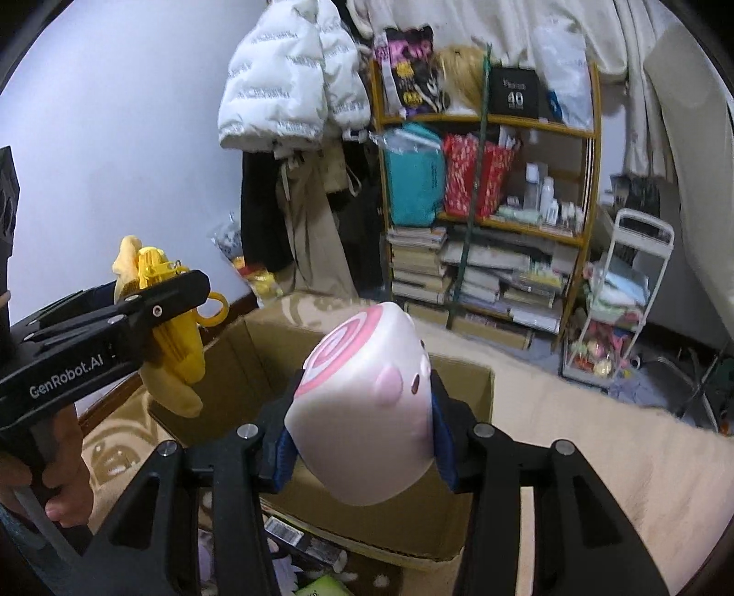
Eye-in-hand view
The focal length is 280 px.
What is the depth value of the banana plush @ (169, 348)?
(a) 2.9 inches
(b) 4.8 inches
b
Not the pixel distance, the real one: how far is the point at (169, 135) from the point at (244, 462)?
(a) 46.7 inches
(b) 117.7 inches
(c) 29.4 inches
(d) 74.1 inches
a
Does the point at (158, 257) appear closer to the camera than the pink spiral @ (367, 404) in this picture?
(a) No
(b) Yes
a
Is the point at (277, 324) farther from the camera than the point at (496, 306), or is it the other way around?
(a) the point at (496, 306)
(b) the point at (277, 324)
a
Is it the point at (169, 135) or the point at (558, 411) that's farther from the camera?
(a) the point at (169, 135)
(b) the point at (558, 411)
a
Distance from the banana plush @ (169, 348) to the pink spiral @ (367, 404)?
(a) 4.4 inches
(b) 2.8 inches
a
